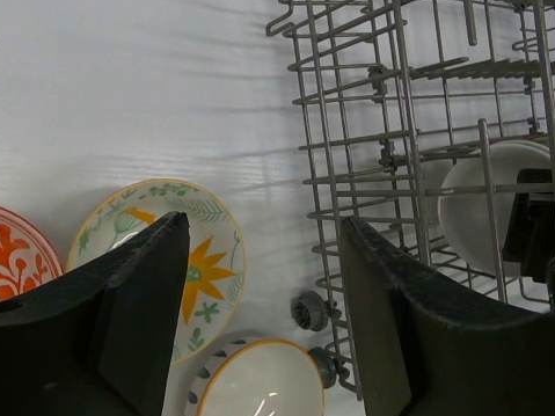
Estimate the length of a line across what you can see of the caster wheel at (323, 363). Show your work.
Physical size ≈ 3.5 cm
Opposite edges: (316, 346), (333, 384)
Size in the image = sqrt((333 - 316)^2 + (384 - 346)^2) = 42 px
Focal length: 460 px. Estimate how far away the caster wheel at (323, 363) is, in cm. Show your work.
Depth = focal length * physical size / size in the image = 460 * 3.5 / 42 = 38.3 cm
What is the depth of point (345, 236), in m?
0.135
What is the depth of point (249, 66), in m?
0.402
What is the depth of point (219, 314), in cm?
32.0
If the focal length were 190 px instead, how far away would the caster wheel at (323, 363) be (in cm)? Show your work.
Depth = focal length * physical size / size in the image = 190 * 3.5 / 42 = 15.8 cm
